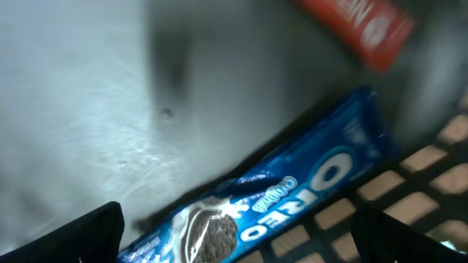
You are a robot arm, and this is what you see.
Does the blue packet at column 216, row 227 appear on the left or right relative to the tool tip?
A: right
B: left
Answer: B
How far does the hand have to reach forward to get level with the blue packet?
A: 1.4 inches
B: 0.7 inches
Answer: A
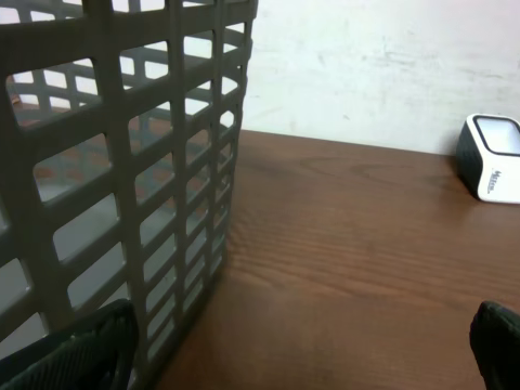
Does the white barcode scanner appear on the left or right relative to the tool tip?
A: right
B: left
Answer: A
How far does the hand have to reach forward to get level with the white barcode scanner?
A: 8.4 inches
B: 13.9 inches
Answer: B
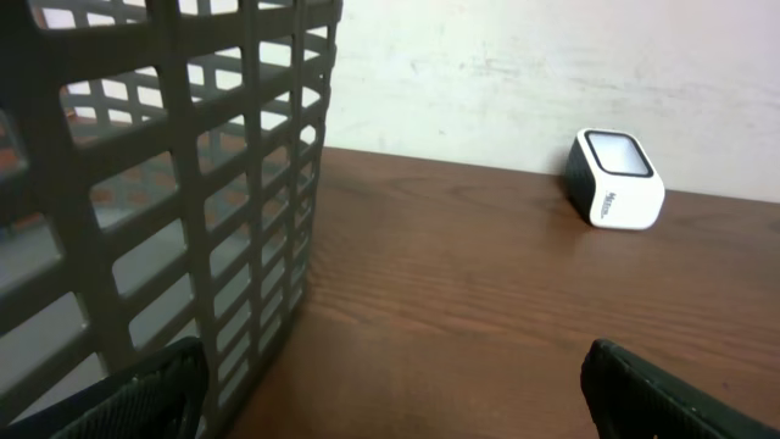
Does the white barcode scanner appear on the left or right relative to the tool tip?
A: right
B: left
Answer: A
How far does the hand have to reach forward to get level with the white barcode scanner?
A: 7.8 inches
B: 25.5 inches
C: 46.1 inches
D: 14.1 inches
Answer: D
